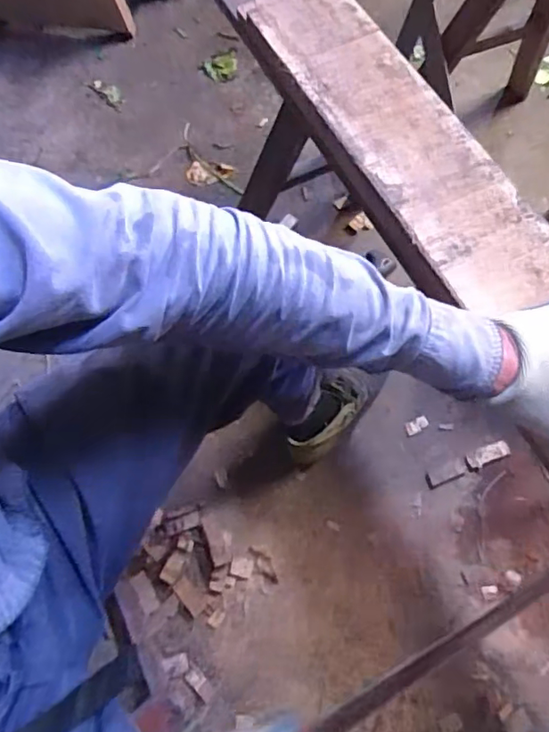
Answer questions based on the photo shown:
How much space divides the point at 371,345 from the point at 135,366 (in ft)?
0.796

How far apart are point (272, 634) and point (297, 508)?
7.00 inches

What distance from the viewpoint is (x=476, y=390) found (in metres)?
0.409

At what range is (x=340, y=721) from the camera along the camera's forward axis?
38.5 cm

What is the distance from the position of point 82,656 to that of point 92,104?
1.112 m

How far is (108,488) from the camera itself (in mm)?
542

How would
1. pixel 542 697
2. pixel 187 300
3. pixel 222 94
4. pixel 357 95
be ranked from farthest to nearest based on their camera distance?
pixel 222 94, pixel 542 697, pixel 357 95, pixel 187 300

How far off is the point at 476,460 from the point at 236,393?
21.23 inches

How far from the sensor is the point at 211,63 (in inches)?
46.94

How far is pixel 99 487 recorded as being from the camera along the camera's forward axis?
0.541m

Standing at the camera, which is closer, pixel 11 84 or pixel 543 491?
pixel 543 491

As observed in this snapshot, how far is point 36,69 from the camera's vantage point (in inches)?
50.15

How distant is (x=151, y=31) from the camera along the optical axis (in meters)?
1.269

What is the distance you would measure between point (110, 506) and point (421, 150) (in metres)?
0.456

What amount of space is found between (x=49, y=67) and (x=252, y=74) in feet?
1.683

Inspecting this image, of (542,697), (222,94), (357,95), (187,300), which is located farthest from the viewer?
(222,94)

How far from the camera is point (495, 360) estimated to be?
39.6 centimetres

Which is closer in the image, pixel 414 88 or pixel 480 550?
pixel 414 88

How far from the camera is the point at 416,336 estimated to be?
1.246ft

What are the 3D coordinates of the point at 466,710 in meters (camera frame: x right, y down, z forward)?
(0.271, 0.473, 0.833)

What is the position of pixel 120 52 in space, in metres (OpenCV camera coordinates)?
(-0.378, -0.770, 1.256)

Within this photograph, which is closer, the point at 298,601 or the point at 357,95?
the point at 357,95

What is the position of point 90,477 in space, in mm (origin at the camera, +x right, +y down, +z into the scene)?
(-171, 99, 539)
